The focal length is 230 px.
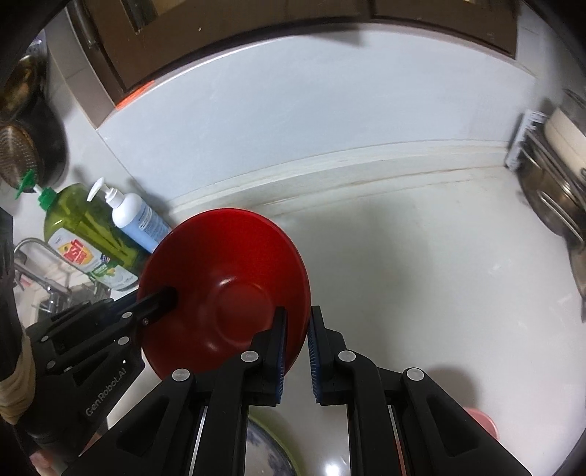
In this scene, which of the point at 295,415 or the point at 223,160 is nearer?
the point at 295,415

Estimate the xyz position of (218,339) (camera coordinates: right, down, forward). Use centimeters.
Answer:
(-5.8, 6.5, 15.3)

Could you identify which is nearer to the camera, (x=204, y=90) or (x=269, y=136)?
(x=204, y=90)

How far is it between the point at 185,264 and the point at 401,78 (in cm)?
31.8

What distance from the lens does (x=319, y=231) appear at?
12.30 inches

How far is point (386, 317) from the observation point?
0.239 meters

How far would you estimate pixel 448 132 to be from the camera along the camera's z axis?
0.270 meters

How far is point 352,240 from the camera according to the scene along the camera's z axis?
0.295 metres

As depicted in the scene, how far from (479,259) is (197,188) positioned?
1.422 feet

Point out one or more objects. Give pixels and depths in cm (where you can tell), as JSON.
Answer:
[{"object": "white pump bottle", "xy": [135, 220], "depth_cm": 26.4}, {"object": "green dish soap bottle", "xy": [84, 234]}, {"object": "faucet", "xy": [56, 289]}]

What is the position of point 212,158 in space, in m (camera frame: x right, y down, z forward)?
(-0.117, -0.131, 0.281)

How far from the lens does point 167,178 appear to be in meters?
0.291

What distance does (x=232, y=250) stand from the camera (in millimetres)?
158

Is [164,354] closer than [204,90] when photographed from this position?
Yes

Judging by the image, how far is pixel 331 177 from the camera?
1.064 ft

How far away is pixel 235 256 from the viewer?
6.36 inches

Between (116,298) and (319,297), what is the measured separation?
0.387 meters

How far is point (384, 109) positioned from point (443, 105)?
104mm
